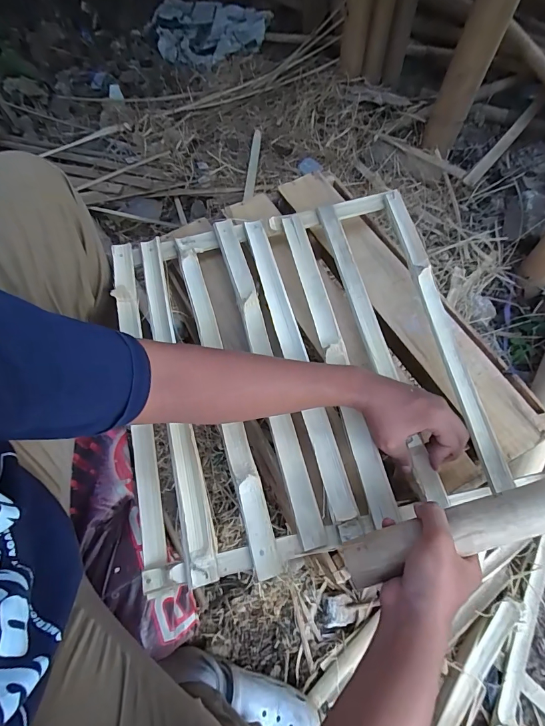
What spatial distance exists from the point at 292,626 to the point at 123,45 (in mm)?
1878

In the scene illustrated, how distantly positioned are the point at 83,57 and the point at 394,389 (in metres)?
1.62

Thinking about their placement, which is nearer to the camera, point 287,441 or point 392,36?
point 287,441

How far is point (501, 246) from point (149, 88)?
1293 mm

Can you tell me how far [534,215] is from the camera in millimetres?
1059

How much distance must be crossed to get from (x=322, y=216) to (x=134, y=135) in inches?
32.96

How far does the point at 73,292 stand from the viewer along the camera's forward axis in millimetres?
491

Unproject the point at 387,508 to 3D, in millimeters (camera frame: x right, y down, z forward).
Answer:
(133, 168, 439)

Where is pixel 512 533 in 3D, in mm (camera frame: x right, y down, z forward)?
(231, 164, 365)

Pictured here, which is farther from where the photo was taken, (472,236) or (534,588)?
(472,236)

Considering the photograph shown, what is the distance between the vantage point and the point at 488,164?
3.747 ft

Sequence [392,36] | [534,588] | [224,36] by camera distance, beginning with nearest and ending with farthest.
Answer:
[534,588] → [392,36] → [224,36]

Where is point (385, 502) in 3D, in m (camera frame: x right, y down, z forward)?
(0.132, 0.163, 0.442)

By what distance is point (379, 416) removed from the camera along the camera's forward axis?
1.453ft

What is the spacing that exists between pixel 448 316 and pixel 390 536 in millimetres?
339

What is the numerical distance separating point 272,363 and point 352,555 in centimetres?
22.0

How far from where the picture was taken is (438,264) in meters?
1.06

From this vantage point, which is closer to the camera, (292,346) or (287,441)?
(287,441)

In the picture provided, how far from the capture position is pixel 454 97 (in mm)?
1069

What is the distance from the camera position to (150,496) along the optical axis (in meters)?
0.47

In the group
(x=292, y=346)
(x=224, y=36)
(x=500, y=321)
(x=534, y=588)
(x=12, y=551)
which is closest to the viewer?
(x=12, y=551)

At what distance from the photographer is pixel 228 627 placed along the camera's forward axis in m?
0.71

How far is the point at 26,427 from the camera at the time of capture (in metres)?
0.33
